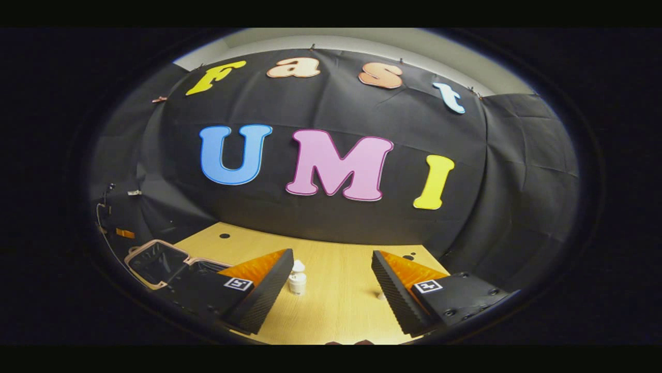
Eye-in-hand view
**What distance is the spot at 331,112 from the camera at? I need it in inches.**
19.2 in

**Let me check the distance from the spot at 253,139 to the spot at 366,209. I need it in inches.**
22.2 in

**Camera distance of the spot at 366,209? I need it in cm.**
64.3 cm

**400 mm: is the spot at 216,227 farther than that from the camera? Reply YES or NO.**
YES

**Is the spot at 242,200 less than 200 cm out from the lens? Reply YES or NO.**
YES

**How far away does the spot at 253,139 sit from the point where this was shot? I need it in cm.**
51.3 cm

